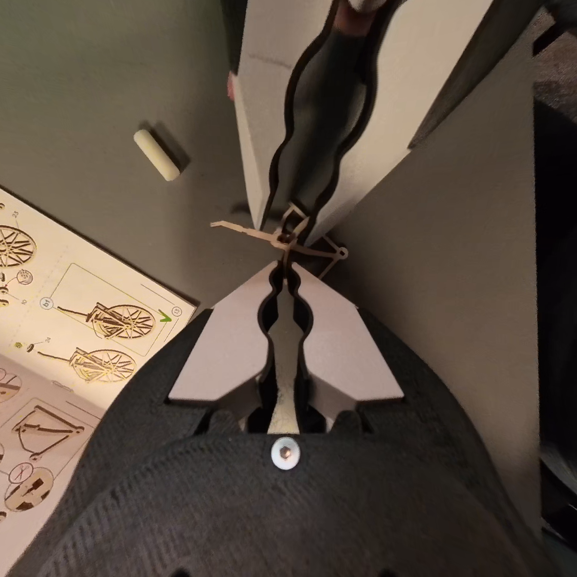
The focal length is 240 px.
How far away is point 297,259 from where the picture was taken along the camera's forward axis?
155 millimetres

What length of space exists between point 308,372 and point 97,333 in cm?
14.8

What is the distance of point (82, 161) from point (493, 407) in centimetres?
31.2

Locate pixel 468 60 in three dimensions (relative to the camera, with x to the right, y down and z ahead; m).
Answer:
(0.057, -0.072, 0.076)

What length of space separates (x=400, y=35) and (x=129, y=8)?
0.159 metres

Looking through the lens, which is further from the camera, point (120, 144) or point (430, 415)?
point (120, 144)

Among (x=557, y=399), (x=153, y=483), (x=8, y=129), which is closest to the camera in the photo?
(x=153, y=483)

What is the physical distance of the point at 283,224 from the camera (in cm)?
15.1

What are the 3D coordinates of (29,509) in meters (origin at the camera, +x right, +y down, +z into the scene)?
(-0.131, 0.112, 0.123)

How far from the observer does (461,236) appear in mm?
160

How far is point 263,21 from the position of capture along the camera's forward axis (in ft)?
0.247

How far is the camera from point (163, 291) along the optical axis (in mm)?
150

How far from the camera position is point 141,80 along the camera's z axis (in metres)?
0.139

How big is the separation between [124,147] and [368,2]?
14.0 centimetres

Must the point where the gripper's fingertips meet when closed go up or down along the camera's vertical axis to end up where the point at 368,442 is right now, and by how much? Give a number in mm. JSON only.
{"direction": "down", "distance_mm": 48}

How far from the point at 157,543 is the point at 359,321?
7.6 centimetres

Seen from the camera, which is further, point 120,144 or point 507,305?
point 507,305

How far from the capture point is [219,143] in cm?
14.5

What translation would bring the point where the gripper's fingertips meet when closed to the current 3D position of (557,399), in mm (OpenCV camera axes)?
(242, 115, 66)

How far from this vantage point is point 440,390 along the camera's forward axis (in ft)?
0.219

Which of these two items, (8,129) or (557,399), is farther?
(557,399)

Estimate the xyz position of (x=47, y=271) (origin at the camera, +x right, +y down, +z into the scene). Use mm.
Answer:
(-144, -10, 145)

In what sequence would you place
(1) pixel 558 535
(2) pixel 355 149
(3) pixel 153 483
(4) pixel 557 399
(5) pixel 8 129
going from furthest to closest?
(1) pixel 558 535 > (4) pixel 557 399 > (5) pixel 8 129 > (2) pixel 355 149 > (3) pixel 153 483

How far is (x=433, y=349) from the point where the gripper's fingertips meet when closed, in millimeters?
115

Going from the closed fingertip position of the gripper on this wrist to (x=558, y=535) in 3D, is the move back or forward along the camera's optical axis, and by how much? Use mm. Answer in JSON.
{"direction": "forward", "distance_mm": 137}

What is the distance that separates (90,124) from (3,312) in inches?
4.86

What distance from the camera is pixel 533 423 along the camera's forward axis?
0.176 m
